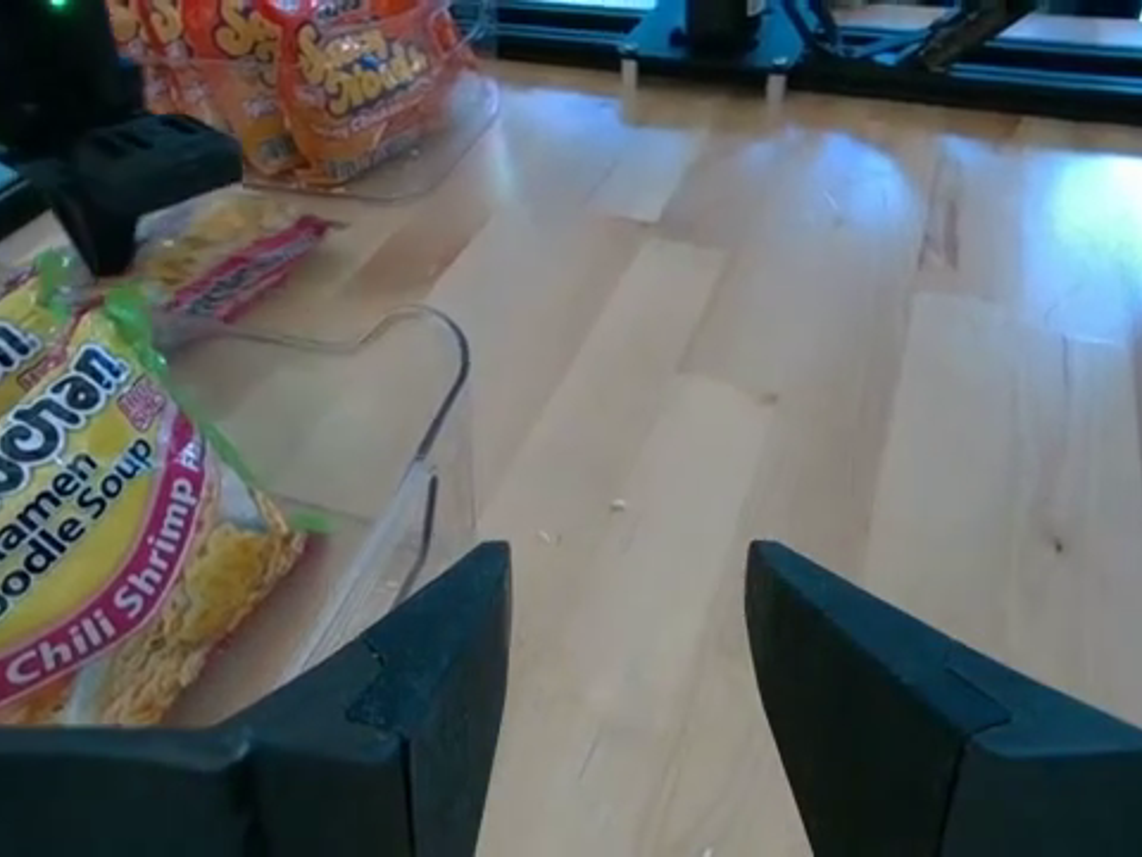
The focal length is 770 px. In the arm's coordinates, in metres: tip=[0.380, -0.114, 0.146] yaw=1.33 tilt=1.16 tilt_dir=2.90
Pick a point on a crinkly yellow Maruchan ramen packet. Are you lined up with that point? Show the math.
Crinkly yellow Maruchan ramen packet: at (32, 603)
Going straight down, the gripper lands: below the image
Gap right in the image ≈ -0.141 m
Gap up in the image ≈ 0.044 m
Image right, in the arm's axes = (cos(yaw), sin(yaw)) = (cos(1.33), sin(1.33)) = (0.238, 0.971)
Image up, in the arm's axes = (-sin(yaw), cos(yaw)) = (-0.971, 0.238)
Move = gap right * image right + gap up * image up = -0.141 * (0.238, 0.971) + 0.044 * (-0.971, 0.238) = (-0.076, -0.126) m
Target = tip + move = (0.380, -0.114) + (-0.076, -0.126) = (0.304, -0.240) m
Distance to move = sqrt((-0.076)^2 + (-0.126)^2) = 0.147 m
Lined up (within 0.02 m)? 0.147 >= 0.02, so no
